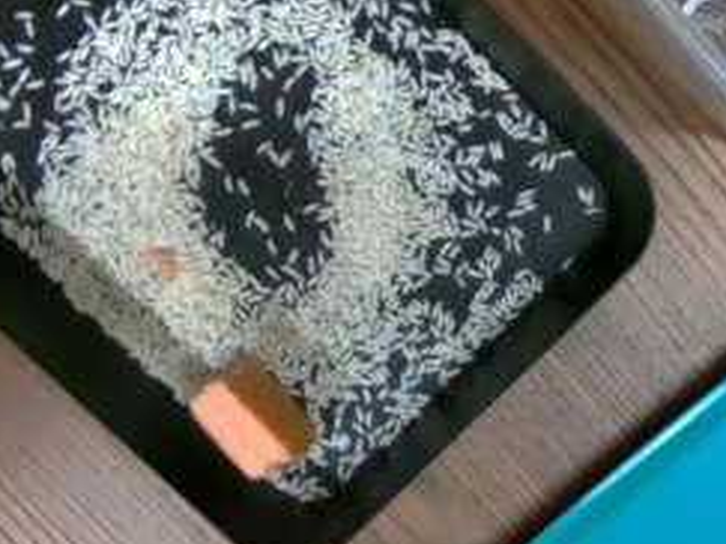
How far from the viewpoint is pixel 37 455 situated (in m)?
0.38

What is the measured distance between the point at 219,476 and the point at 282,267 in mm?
82

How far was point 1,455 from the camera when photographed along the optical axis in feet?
1.25

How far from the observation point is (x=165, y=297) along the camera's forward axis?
14.39 inches

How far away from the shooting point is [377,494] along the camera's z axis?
35.1 centimetres

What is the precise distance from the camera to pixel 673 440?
341 millimetres

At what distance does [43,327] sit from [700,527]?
25.2 cm

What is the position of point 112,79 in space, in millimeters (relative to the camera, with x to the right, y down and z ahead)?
(-86, -67, 360)

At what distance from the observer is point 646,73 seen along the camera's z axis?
34.0 cm

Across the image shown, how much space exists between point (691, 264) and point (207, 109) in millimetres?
182

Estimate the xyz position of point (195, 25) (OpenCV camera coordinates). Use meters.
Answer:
(-0.056, -0.085, 0.355)

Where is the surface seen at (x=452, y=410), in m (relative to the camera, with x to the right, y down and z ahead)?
(0.034, 0.051, 0.355)

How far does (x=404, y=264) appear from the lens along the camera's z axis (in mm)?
354

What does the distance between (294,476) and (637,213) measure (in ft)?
0.53

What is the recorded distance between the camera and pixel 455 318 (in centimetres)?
35.4

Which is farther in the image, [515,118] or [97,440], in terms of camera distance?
[97,440]

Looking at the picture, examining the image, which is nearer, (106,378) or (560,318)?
(560,318)

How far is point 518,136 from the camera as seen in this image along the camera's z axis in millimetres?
345

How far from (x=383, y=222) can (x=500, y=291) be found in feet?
0.16

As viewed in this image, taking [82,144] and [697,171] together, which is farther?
[82,144]
